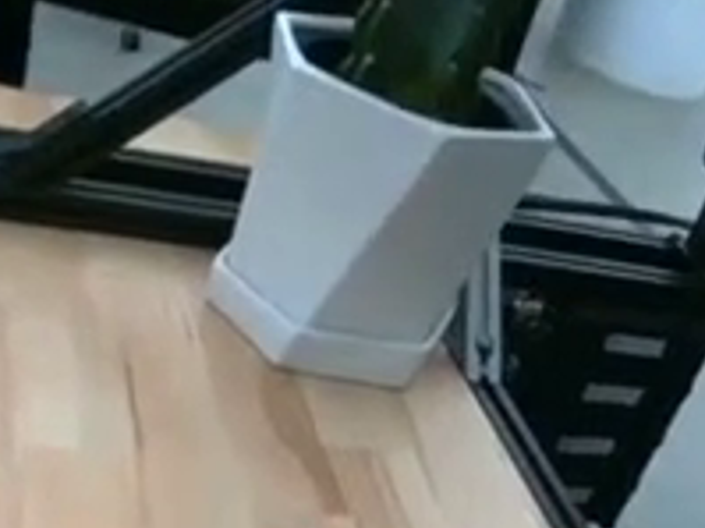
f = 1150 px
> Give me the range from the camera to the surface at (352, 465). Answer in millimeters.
It's 501 mm away.
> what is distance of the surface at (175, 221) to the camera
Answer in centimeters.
It's 63.2 cm away.
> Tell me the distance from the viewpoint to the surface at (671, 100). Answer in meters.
4.287 m from the camera.
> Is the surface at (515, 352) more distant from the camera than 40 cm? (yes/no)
yes
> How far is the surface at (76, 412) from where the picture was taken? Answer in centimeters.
It's 48.0 cm away.
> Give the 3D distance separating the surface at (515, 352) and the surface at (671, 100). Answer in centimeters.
Just about 377.0 cm.
